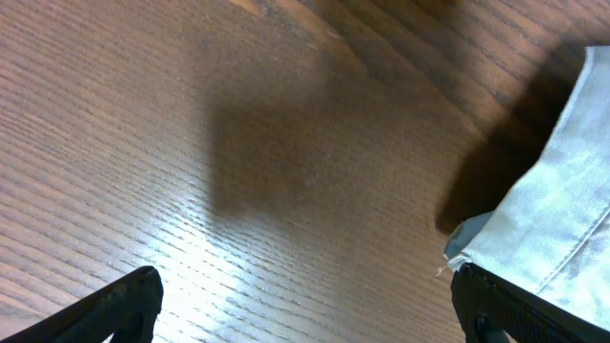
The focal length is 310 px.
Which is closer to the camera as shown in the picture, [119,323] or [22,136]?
[119,323]

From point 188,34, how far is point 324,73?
69mm

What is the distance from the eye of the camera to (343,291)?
0.167m

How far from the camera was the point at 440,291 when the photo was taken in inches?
6.82

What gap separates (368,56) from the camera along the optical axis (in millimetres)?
159

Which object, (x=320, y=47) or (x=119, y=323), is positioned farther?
(x=320, y=47)

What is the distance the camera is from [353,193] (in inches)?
6.46

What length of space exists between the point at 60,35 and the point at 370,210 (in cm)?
17.2

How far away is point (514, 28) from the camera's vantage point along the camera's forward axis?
166 mm

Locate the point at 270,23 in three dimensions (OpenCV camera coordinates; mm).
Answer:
(-17, -73, 153)

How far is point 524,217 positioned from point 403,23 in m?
0.116

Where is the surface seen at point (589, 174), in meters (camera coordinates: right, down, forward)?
(0.147, 0.002, 0.157)

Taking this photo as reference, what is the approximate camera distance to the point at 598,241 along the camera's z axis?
16.1 centimetres

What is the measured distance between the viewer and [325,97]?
159mm

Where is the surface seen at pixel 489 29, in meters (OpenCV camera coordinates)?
(0.099, -0.076, 0.164)

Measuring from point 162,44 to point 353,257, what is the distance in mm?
144

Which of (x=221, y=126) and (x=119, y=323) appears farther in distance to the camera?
(x=221, y=126)

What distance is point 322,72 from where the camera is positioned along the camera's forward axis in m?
0.158

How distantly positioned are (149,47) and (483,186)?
0.188m

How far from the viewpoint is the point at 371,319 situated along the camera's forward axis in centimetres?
17.0

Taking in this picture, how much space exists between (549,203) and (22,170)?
0.852ft
